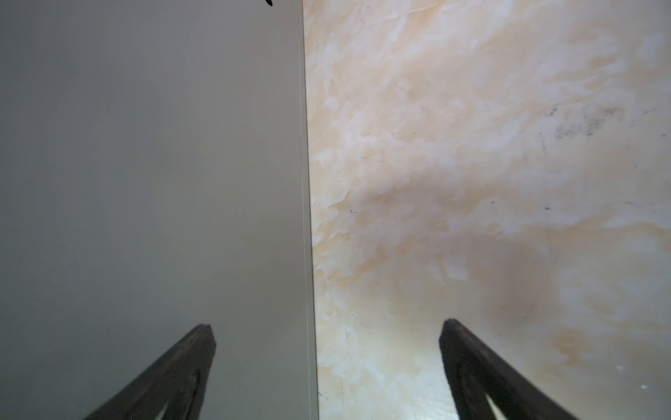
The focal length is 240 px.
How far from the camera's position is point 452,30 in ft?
0.615

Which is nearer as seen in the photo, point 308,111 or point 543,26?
point 543,26

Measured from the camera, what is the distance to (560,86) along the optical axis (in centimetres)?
13.7

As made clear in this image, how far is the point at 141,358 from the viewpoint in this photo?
123mm

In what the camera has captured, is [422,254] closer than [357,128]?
Yes

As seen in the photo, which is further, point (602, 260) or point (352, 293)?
point (352, 293)

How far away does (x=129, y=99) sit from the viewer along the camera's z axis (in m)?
0.138

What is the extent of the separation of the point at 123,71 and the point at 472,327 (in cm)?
24.7

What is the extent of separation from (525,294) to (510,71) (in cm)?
13.1

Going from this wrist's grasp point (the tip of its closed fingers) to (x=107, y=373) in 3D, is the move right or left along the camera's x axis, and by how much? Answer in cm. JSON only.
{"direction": "left", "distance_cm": 10.3}

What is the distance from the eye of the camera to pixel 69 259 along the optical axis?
107mm

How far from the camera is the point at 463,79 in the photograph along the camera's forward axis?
173 millimetres

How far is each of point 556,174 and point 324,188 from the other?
0.164 m

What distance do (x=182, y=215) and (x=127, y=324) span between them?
5.9 centimetres

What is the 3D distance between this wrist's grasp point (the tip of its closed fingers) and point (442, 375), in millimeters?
96

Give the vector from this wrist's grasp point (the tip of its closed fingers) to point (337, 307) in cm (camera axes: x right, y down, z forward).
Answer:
(1.0, 3.3, 9.9)

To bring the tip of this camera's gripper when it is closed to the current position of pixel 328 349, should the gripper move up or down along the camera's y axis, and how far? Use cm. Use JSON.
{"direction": "down", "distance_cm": 6.3}

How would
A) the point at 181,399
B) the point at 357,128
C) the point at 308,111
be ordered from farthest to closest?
the point at 308,111 → the point at 357,128 → the point at 181,399

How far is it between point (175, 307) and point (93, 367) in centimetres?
3.8

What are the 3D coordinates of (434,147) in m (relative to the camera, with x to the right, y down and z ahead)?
(0.081, -0.036, 0.175)

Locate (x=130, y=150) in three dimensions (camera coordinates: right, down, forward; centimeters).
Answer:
(-11.1, -2.5, 13.3)

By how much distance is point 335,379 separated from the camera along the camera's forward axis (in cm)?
17.9

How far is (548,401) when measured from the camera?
0.186 ft

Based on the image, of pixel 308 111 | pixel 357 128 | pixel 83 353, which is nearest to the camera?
pixel 83 353

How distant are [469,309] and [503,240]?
0.043 meters

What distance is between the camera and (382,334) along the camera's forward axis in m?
0.166

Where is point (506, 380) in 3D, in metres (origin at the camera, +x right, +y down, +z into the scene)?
(0.049, 0.046, 0.063)
